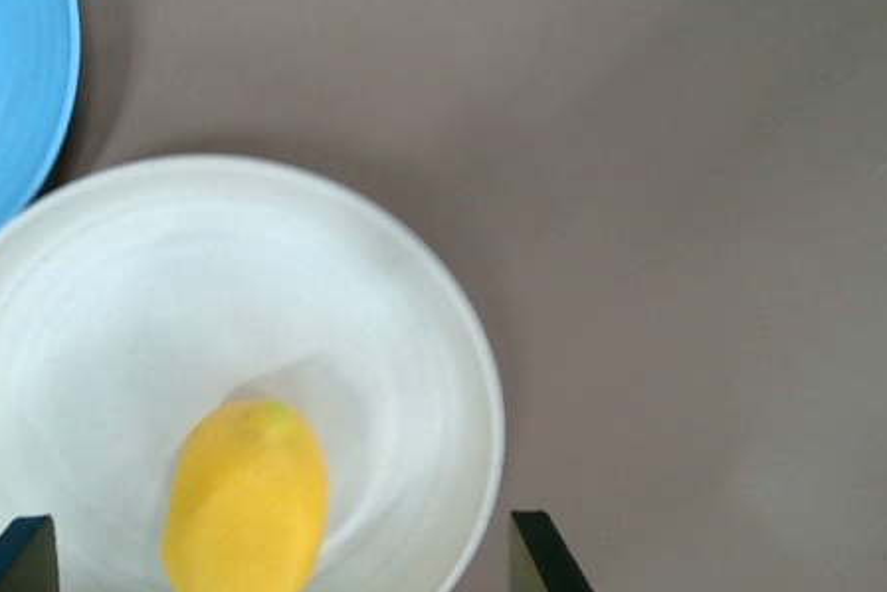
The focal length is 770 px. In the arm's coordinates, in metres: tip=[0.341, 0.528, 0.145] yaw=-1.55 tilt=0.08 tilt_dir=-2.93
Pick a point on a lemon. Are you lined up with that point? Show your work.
Lemon: pixel (246, 515)
Where the gripper would land: (295, 338)
Error right in the image ≈ -0.017 m
Error up in the image ≈ -0.046 m
Image right, in the arm's axes = (cos(yaw), sin(yaw)) = (cos(-1.55), sin(-1.55)) = (0.021, -1.000)
Image up, in the arm's axes = (-sin(yaw), cos(yaw)) = (1.000, 0.021)
Move = error right · image right + error up · image up = -0.017 · (0.021, -1.000) + (-0.046) · (1.000, 0.021) = (-0.046, 0.016) m
Target = tip + move = (0.341, 0.528) + (-0.046, 0.016) = (0.295, 0.544) m
Length of the move = √((-0.046)² + 0.016²) = 0.049 m
Lined up (within 0.02 m)? 0.049 ≥ 0.02, so no
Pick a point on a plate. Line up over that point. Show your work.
Plate: pixel (177, 284)
Where the gripper would land: (295, 338)
Error right in the image ≈ -0.044 m
Error up in the image ≈ 0.022 m
Image right, in the arm's axes = (cos(yaw), sin(yaw)) = (cos(-1.55), sin(-1.55)) = (0.021, -1.000)
Image up, in the arm's axes = (-sin(yaw), cos(yaw)) = (1.000, 0.021)
Move = error right · image right + error up · image up = -0.044 · (0.021, -1.000) + 0.022 · (1.000, 0.021) = (0.021, 0.044) m
Target = tip + move = (0.341, 0.528) + (0.021, 0.044) = (0.362, 0.572) m
Length of the move = √(0.021² + 0.044²) = 0.049 m
Lined up already (within 0.02 m)? 0.049 ≥ 0.02, so no
